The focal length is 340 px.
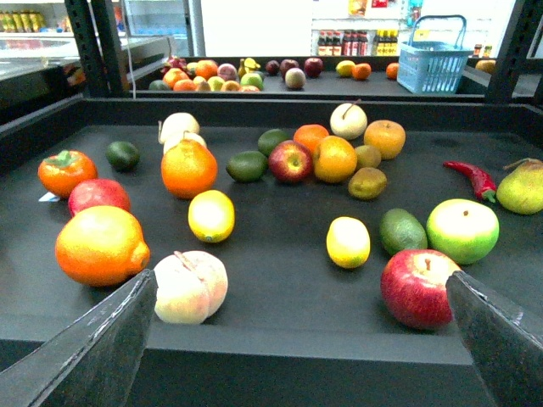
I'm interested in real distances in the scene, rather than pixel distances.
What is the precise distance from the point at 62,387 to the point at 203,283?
0.276 m

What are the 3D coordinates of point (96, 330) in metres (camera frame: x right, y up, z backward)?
(-0.038, -0.026, -0.072)

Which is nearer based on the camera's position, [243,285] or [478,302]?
[478,302]

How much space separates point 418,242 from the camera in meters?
0.431

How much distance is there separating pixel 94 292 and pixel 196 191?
244mm

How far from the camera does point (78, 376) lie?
6.6 cm

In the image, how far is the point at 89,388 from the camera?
2.74 inches

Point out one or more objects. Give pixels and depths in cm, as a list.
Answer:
- lemon (348, 242): 42.4 cm
- dark shelf (271, 222): 54.7 cm

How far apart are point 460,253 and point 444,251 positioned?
0.019m

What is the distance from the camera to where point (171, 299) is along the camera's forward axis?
0.314 meters

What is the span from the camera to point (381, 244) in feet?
1.597

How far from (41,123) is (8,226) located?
0.358 metres

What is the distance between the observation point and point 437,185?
25.56 inches

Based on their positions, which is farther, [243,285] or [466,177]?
[466,177]

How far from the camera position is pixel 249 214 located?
56.9cm

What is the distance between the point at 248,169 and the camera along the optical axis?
64.6cm

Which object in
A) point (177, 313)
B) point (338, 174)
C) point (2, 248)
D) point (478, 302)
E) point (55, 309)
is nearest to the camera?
point (478, 302)

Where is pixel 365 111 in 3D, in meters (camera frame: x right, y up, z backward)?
(0.247, 0.254, -0.890)
